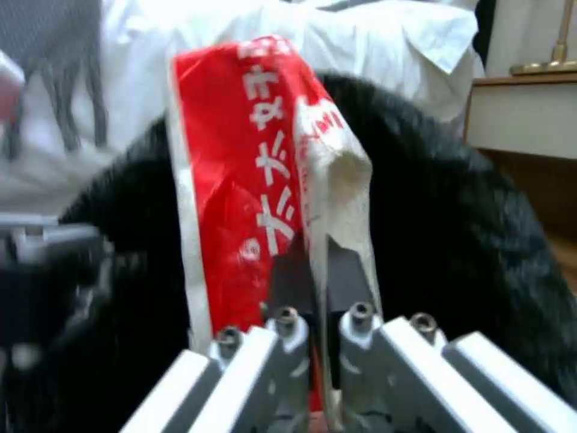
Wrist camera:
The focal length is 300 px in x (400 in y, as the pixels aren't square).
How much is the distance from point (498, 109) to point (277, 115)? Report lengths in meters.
~1.020 meters
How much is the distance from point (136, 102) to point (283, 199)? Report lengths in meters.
~0.387 meters
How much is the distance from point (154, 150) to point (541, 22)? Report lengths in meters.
~1.392 meters
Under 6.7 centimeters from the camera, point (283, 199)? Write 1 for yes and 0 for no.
0
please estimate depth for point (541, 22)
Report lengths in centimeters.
~104.6 centimeters
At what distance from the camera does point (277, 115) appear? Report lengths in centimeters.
~14.7 centimeters
